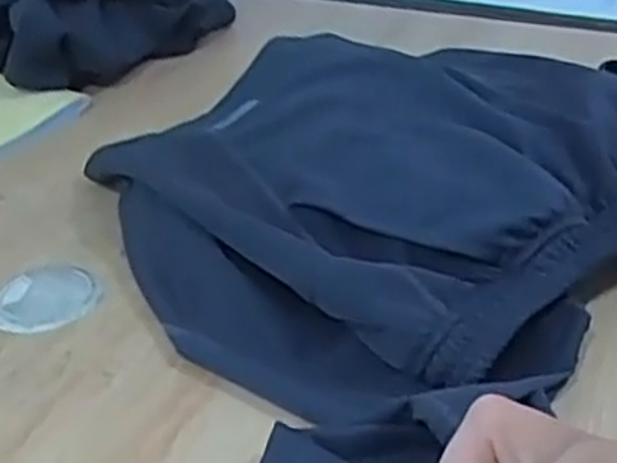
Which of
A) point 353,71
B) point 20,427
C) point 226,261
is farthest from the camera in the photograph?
point 353,71

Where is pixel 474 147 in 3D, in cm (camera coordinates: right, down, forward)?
(10.8, -5.5, 59.2)

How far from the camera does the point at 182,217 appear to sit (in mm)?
584

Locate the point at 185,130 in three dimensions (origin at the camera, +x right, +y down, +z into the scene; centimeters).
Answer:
(-9.0, -7.4, 68.3)

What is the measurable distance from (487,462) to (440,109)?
441 mm

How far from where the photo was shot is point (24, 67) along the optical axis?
0.825 m

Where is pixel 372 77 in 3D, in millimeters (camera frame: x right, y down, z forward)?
(48, -116, 685)

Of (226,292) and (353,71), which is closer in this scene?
(226,292)

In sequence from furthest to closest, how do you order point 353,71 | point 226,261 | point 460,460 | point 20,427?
point 353,71, point 226,261, point 20,427, point 460,460

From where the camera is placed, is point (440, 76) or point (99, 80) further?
point (99, 80)

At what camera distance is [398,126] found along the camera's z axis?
61.8 cm

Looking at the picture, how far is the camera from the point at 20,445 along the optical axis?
49.4 centimetres

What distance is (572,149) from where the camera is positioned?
1.913ft

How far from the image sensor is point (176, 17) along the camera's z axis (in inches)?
36.46

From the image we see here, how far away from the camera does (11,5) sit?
84.3cm

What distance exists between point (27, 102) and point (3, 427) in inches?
14.87

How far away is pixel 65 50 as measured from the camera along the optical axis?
82.2cm

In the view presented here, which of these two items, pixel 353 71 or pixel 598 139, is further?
pixel 353 71

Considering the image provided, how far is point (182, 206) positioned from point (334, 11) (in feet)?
1.732

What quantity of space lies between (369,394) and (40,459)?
16.8 cm

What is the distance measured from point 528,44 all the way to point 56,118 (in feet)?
1.652

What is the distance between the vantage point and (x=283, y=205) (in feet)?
1.931

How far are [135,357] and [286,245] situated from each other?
0.349ft
